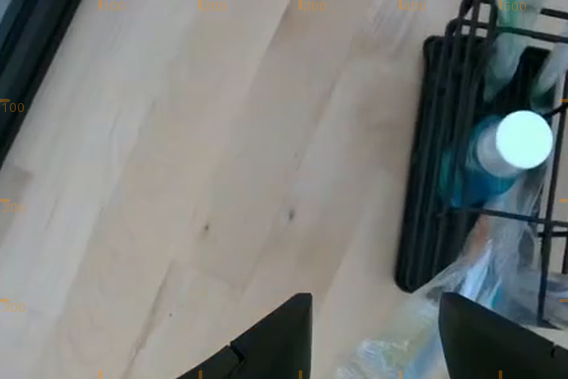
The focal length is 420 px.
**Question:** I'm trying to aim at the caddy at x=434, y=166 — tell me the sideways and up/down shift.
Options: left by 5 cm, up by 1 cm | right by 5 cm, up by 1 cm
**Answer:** right by 5 cm, up by 1 cm

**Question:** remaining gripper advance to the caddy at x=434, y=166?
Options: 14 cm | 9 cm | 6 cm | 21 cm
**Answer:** 14 cm

